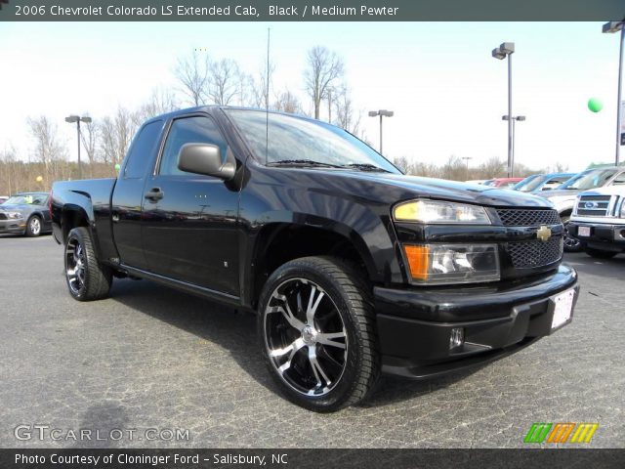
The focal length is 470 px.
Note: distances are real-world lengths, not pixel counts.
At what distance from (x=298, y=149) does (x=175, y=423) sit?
1875 millimetres

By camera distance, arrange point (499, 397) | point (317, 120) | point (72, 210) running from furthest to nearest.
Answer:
point (72, 210) → point (317, 120) → point (499, 397)

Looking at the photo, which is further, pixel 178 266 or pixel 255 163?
pixel 178 266

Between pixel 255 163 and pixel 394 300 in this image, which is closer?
pixel 394 300

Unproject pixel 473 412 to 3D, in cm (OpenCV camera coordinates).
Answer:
(85, 94, 247)

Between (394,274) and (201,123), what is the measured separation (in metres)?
2.04

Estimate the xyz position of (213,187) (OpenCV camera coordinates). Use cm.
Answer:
(-65, -31, 310)

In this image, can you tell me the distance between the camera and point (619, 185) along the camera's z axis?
852 cm

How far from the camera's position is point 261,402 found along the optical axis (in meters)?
2.61

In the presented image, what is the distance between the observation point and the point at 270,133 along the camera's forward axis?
3.29 metres

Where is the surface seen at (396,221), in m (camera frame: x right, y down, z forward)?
(0.39, -0.06, 2.18)

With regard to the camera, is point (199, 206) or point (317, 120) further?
point (317, 120)

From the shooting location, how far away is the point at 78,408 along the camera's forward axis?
2.51 metres

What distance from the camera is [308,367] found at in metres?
2.63

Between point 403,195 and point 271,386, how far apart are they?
142 centimetres

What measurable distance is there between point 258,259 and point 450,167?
153 feet

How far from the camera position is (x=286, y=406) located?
255cm

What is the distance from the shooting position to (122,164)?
14.5 ft

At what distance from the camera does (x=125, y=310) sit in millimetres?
4645

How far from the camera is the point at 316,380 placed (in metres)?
2.54

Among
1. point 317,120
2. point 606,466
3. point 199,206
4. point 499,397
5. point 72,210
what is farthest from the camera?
point 72,210

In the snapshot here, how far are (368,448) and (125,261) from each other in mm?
2943

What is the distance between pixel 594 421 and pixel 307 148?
92.3 inches
